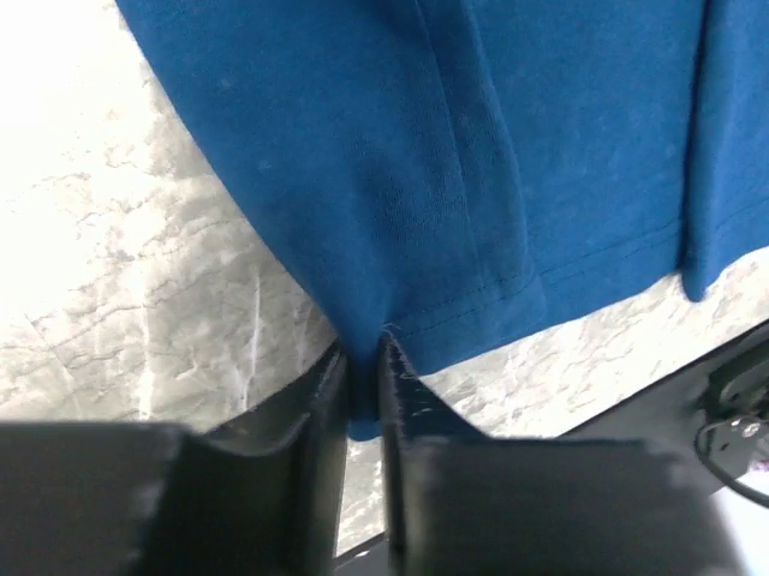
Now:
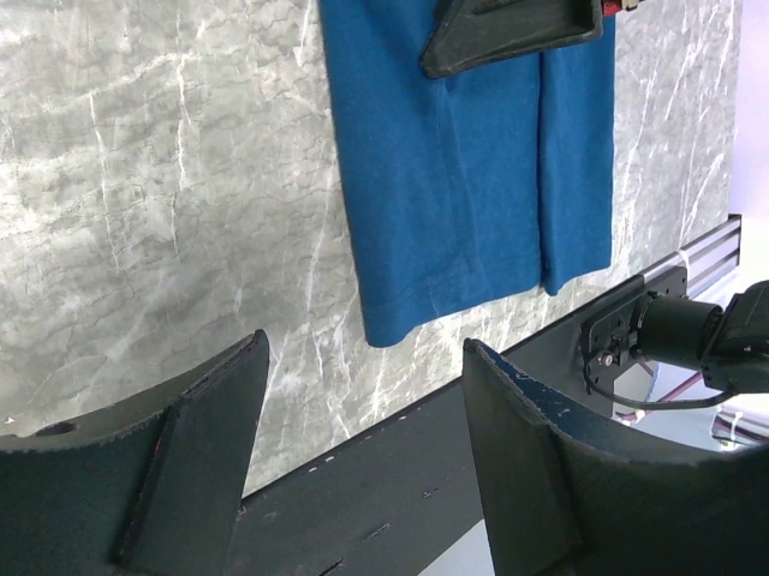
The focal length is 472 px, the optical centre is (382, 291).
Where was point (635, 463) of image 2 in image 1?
on the gripper
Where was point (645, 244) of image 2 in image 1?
out of view
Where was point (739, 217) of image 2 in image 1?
out of view
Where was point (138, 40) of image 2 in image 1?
out of view
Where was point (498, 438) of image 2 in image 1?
on the gripper
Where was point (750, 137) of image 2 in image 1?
out of view
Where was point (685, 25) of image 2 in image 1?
out of view
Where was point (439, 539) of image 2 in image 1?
out of view
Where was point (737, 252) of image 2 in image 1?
out of view
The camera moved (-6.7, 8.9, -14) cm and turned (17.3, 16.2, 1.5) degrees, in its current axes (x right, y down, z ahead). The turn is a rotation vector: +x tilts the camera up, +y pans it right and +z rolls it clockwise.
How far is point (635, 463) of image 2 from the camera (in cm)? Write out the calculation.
Same point in image 1: it moves with the camera, so can't triangulate
Estimated depth ≈ 4.7 cm
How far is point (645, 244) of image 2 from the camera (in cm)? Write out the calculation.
Same point in image 1: out of view, so can't triangulate
Estimated depth ≈ 45.8 cm
